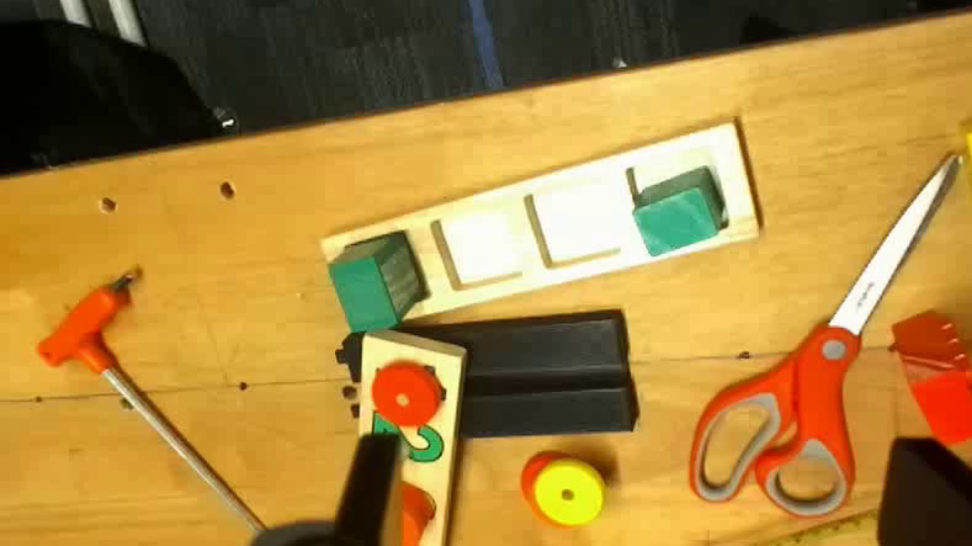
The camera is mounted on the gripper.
### Quick check: the red disc at (404, 390) wider than 6 cm? Answer yes or no.
no

### Hey, how wide's the yellow disc at (568, 482)?
3.7 cm

